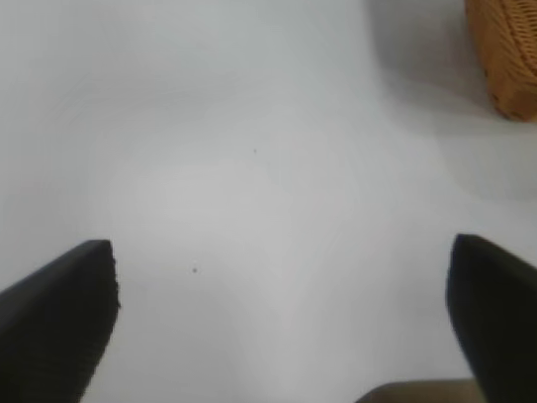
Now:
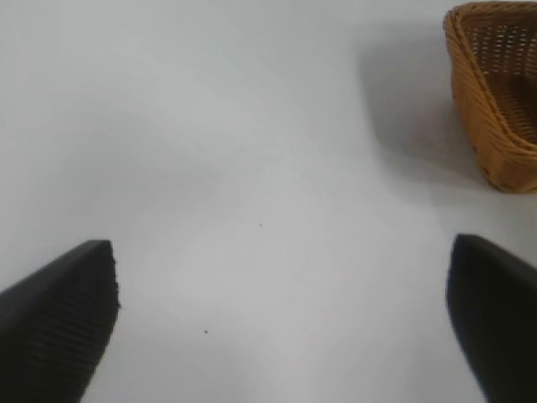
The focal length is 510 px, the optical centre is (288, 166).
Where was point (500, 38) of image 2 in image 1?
out of view
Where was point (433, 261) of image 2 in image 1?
[433, 196]
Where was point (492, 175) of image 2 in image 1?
[502, 103]
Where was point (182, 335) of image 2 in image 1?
[169, 272]
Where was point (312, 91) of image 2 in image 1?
[309, 3]
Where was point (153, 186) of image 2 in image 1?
[135, 112]
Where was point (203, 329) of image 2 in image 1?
[190, 266]
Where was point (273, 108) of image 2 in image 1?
[266, 23]
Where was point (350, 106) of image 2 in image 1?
[351, 21]
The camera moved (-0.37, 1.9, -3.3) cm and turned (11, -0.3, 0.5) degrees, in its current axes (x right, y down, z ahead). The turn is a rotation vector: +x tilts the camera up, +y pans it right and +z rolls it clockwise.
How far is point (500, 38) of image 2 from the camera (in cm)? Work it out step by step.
Same point in image 1: out of view, so can't triangulate
Depth by eye ≈ 50.2 cm
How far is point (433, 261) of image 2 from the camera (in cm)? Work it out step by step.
Same point in image 1: (433, 196)
Lens distortion: small
Without the rotation = (433, 196) rotated by (-11, 0.3, -0.5) degrees = (441, 295)
Parallax in y = 295 - 261 = 34 px
Pixels from centre = 295 - 166 = 129 px
Depth = (focal length * move down - pixels from centre * move ahead) / parallax = (510 * 1.9 - 129 * (-3.3)) / 34 = (969 - (-425.7)) / 34 = 1394.7 / 34 = 41.0 cm
